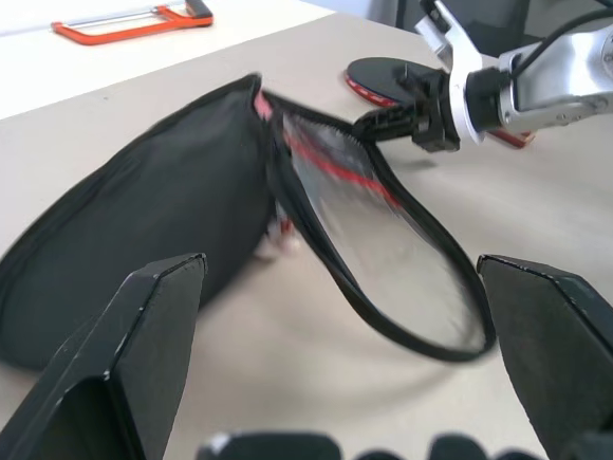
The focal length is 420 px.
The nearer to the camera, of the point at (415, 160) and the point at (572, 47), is the point at (572, 47).
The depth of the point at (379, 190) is 0.341 m.
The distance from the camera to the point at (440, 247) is 0.308 m.
